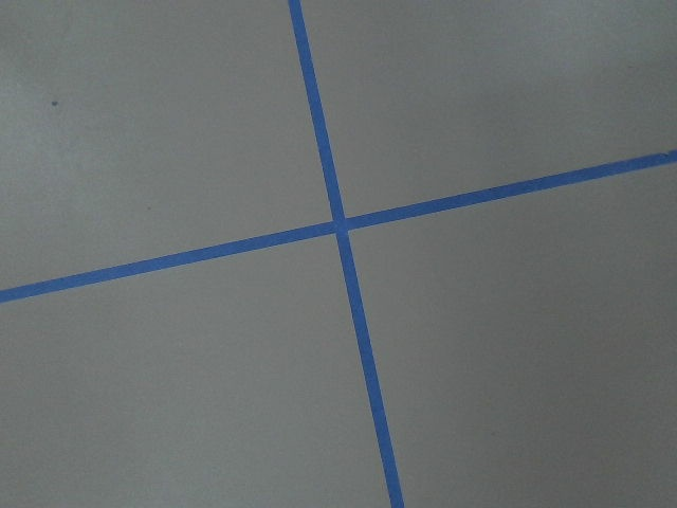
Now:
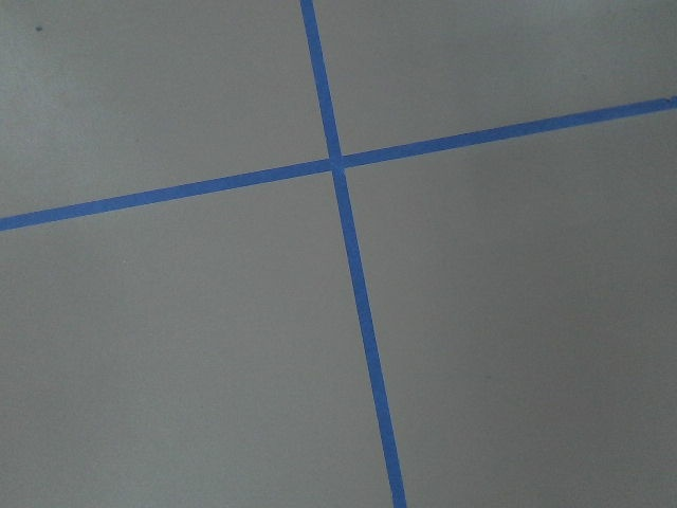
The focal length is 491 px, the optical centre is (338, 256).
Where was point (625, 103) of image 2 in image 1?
[623, 159]
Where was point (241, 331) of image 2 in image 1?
[251, 392]
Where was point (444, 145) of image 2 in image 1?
[445, 205]
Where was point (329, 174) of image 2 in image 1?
[333, 236]
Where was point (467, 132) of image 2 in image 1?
[466, 192]
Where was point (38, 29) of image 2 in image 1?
[54, 103]
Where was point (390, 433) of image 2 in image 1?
[399, 491]
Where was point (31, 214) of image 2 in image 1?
[49, 281]
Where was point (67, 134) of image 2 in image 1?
[82, 204]
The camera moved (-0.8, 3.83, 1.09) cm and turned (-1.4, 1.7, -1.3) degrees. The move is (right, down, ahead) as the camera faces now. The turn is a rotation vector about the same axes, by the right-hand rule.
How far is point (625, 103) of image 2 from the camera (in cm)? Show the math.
Same point in image 1: (623, 159)
Lens distortion: small
Corrected for the turn = (623, 159) rotated by (1.4, -1.7, 1.3) degrees = (607, 154)
Parallax in y = 154 - 103 = 51 px
Pixels from centre = 154 - 256 = -102 px
Depth = (focal length * move down - pixels from centre * move ahead) / parallax = (491 * 3.83 - (-102) * 1.09) / 51 = (1880.53 - (-111.18)) / 51 = 1991.71 / 51 = 39.1 cm
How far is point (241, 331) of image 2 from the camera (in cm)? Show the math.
Same point in image 1: (251, 392)
Lens distortion: small
Corrected for the turn = (251, 392) rotated by (1.4, -1.7, 1.3) degrees = (234, 378)
Parallax in y = 378 - 331 = 47 px
Pixels from centre = 378 - 256 = 122 px
Depth = (focal length * move down - pixels from centre * move ahead) / parallax = (491 * 3.83 - 122 * 1.09) / 47 = (1880.53 - 132.98) / 47 = 1747.55 / 47 = 37.2 cm
